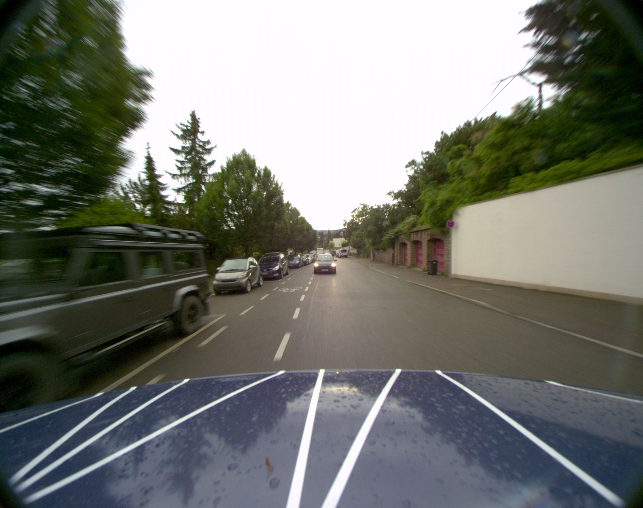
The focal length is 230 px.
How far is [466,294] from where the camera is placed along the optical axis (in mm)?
8301

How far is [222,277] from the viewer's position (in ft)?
31.3

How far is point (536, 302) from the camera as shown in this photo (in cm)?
664

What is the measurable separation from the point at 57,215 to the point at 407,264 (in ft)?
69.2

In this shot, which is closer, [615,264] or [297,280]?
[615,264]

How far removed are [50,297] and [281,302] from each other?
18.7ft

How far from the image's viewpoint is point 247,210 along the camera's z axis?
15.3 meters

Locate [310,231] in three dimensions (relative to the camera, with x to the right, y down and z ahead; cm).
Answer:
(-197, -417, 3725)

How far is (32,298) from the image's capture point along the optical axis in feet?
8.25

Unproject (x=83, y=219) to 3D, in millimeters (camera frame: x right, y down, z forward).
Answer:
(-4673, -723, 4405)

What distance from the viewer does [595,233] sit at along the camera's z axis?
18.7ft

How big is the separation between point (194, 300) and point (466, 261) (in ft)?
37.3

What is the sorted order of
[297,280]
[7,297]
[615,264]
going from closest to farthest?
[7,297] → [615,264] → [297,280]

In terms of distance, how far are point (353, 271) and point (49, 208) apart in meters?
17.3

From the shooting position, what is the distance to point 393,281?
12.8 m

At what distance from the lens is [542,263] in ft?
23.3

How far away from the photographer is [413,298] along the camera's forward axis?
8.25 metres

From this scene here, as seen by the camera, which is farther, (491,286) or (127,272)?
(491,286)

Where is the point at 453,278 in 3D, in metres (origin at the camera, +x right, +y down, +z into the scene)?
(6.88, 1.17, 11.90)

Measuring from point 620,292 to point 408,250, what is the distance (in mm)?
13845

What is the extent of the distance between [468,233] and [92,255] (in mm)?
12553

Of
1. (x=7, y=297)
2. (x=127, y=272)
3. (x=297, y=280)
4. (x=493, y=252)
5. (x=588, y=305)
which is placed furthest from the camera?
(x=297, y=280)

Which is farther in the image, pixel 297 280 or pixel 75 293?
pixel 297 280
